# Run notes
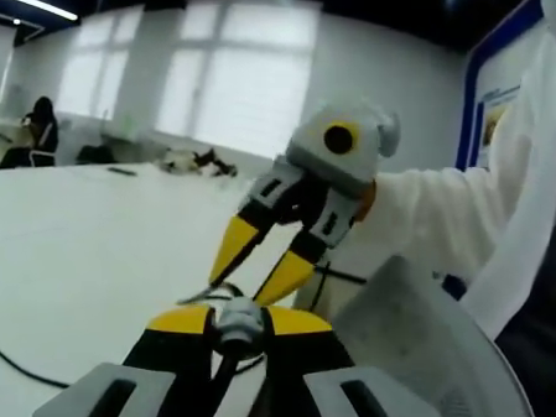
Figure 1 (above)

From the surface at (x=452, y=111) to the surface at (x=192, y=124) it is 108.8 in.
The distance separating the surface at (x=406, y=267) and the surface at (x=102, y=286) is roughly 18.6 in.
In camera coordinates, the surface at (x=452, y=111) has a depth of 84.2 in.
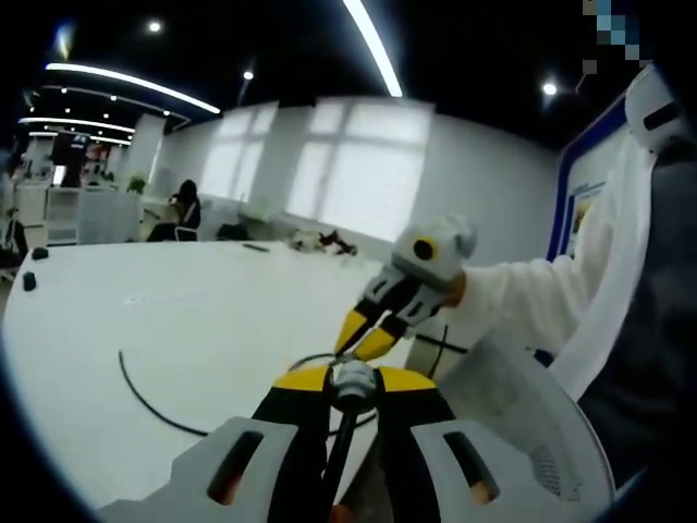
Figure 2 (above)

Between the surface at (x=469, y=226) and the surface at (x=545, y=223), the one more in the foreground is the surface at (x=469, y=226).
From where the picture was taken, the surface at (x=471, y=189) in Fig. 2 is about 85.2 in away.
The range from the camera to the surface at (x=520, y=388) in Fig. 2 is 6.8 in.
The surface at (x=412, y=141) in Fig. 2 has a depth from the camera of 91.2 in.
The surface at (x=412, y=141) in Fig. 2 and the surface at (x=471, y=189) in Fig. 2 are 33.7 in apart.
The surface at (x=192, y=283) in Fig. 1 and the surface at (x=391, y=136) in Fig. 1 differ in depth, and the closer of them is the surface at (x=391, y=136) in Fig. 1.
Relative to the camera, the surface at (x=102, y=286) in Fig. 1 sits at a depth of 14.8 in.
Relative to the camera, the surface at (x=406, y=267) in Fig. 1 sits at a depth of 10.7 in.
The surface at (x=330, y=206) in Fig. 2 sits 105.7 in from the camera.
